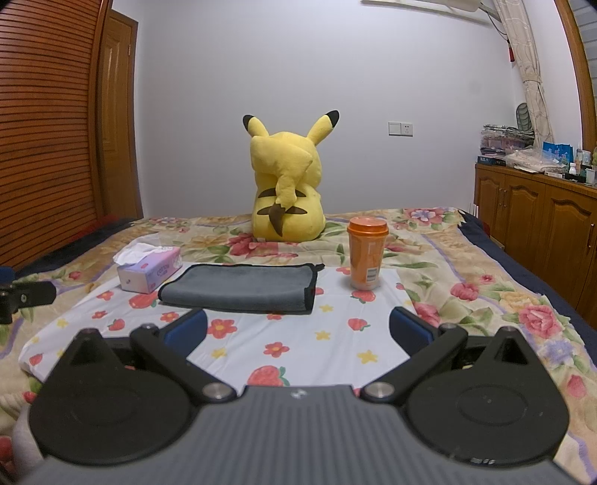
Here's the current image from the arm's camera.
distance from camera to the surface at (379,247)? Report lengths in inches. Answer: Relative to the camera, the surface at (379,247) sits at a depth of 19.9 in.
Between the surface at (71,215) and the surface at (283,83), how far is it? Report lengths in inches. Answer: Measured in 3D, the distance from the surface at (283,83) to the surface at (71,215) is 58.3 in.
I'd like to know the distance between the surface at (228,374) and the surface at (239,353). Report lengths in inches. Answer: Measured point to point, the surface at (228,374) and the surface at (239,353) are 1.8 in apart.
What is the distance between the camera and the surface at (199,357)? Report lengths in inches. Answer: The distance from the camera to the surface at (199,357) is 13.8 in.
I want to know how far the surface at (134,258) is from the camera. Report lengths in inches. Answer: The distance between the lens and the surface at (134,258) is 21.2 in.
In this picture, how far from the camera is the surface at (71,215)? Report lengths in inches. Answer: Seen from the camera, the surface at (71,215) lies at a depth of 30.3 in.
